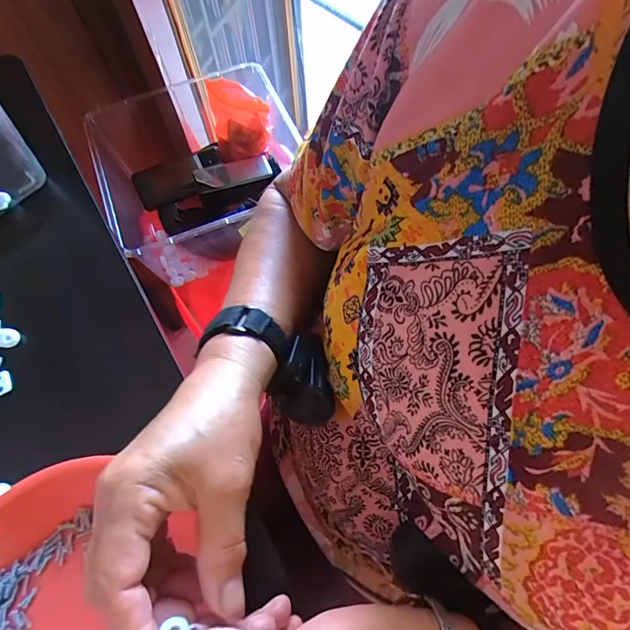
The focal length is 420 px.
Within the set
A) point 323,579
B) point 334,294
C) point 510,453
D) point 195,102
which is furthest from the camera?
point 195,102

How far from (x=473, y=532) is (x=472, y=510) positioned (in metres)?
0.012

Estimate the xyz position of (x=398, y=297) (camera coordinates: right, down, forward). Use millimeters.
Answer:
(43, -9, 213)

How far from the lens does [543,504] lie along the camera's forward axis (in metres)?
0.180

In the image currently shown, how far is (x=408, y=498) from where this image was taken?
26.3cm

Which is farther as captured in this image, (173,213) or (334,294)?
(173,213)

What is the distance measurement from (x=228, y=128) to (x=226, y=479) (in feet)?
2.286

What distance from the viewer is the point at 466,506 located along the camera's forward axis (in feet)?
0.675

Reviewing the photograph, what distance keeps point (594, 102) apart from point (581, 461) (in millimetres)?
140

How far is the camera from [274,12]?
0.956m

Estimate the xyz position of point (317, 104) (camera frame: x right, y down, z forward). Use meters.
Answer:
(0.015, -1.190, 2.352)

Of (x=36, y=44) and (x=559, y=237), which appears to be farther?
(x=36, y=44)

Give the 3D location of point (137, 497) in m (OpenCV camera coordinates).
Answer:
(-0.079, 0.082, 0.186)

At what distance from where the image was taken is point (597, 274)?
16.0cm

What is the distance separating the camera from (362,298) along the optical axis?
0.761 ft

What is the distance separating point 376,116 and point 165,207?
610 mm

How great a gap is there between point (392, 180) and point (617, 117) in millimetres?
98

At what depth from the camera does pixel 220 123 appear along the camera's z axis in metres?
0.734

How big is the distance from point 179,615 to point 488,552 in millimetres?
150

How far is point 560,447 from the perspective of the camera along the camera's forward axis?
177 mm

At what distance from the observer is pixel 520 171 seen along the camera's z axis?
0.549ft

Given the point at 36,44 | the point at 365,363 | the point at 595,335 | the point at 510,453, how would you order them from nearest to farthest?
the point at 595,335 → the point at 510,453 → the point at 365,363 → the point at 36,44

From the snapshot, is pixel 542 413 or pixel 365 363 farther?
pixel 365 363
